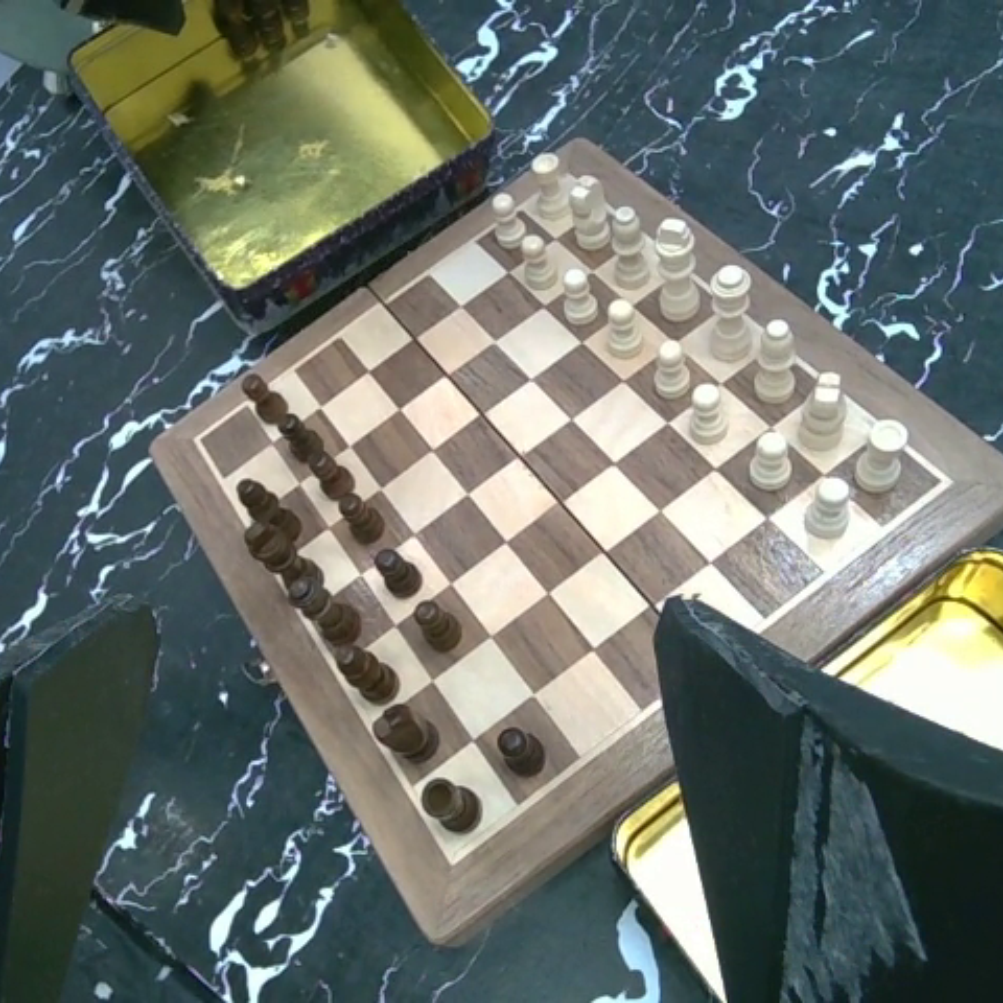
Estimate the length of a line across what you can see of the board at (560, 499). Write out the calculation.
Physical span ≈ 28.2 cm
Edge pixels: (294, 701), (811, 311)
Span in the image = √((811 - 294)² + (701 - 311)²) = 648 px
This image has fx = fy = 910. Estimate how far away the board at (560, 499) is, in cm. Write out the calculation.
Distance = focal length × physical span / span in the image = 910 × 28.2 / 648 = 39.6 cm
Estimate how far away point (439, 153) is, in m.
0.52
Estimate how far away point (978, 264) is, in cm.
41.4
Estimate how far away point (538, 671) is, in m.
0.36
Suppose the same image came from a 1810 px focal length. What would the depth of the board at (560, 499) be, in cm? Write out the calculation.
Distance = focal length × physical span / span in the image = 1810 × 28.2 / 648 = 78.8 cm
